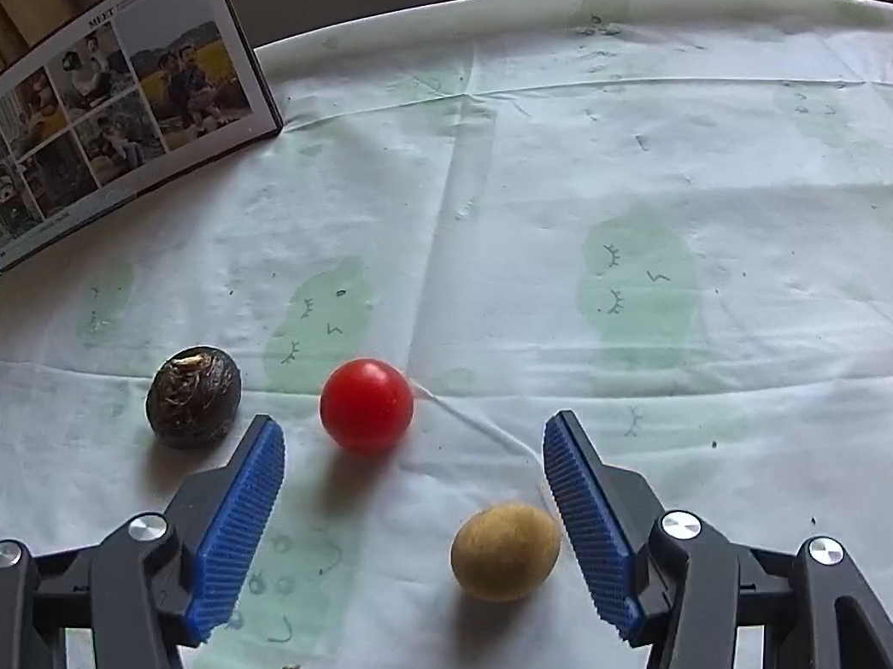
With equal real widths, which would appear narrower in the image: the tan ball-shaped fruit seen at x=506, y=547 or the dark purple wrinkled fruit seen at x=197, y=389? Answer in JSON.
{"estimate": "the dark purple wrinkled fruit"}
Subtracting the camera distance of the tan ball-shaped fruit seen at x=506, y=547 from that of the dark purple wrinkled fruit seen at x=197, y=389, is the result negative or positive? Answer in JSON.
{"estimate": "positive"}
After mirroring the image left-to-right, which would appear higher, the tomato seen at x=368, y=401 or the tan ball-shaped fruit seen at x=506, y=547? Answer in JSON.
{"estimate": "the tomato"}
